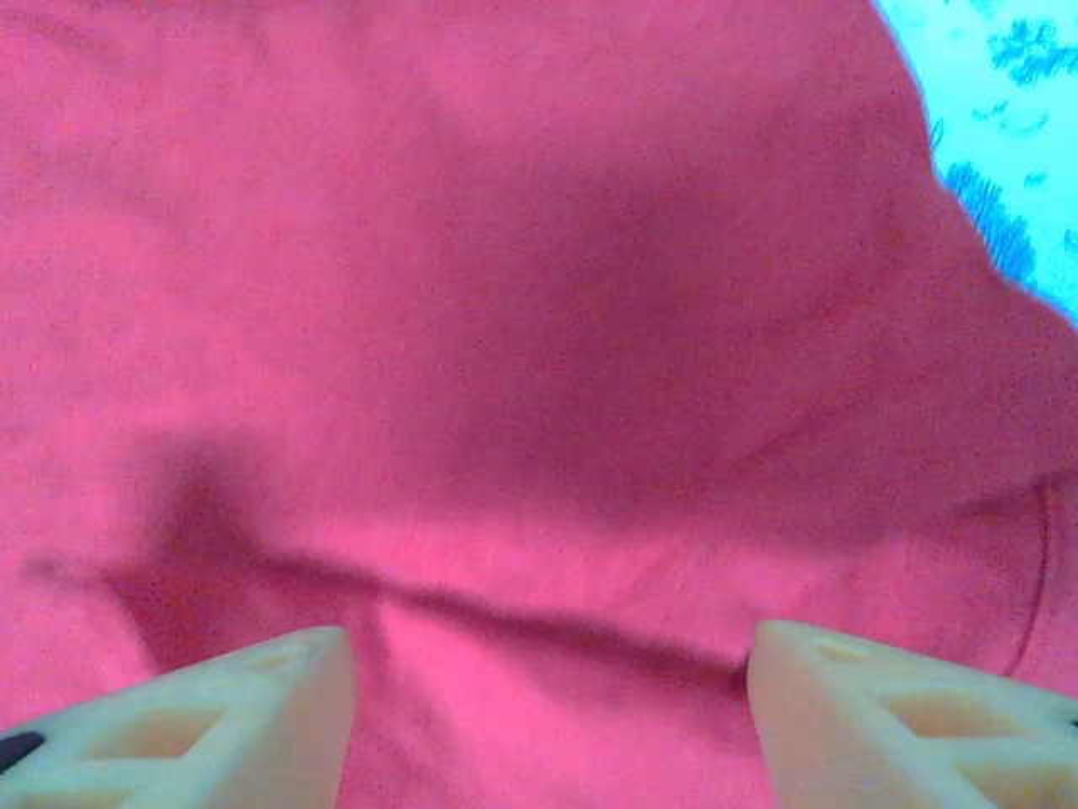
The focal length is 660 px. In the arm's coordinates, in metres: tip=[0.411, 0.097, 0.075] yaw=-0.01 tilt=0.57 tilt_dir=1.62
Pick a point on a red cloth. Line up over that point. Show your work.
Red cloth: pixel (536, 344)
Spot straight below the gripper: (559, 591)
Offset right in the image ≈ -0.005 m
Offset up in the image ≈ 0.058 m
Image right, in the arm's axes = (cos(yaw), sin(yaw)) = (cos(-0.01), sin(-0.01)) = (1.000, -0.010)
Image up, in the arm's axes = (-sin(yaw), cos(yaw)) = (0.010, 1.000)
Move = offset right × image right + offset up × image up = -0.005 × (1.000, -0.010) + 0.058 × (0.010, 1.000) = (-0.004, 0.058) m
Goal = tip + move = (0.411, 0.097) + (-0.004, 0.058) = (0.407, 0.155) m
Distance to move = √((-0.004)² + 0.058²) = 0.058 m
Already lined up (within 0.02 m)? 0.058 ≥ 0.02, so no
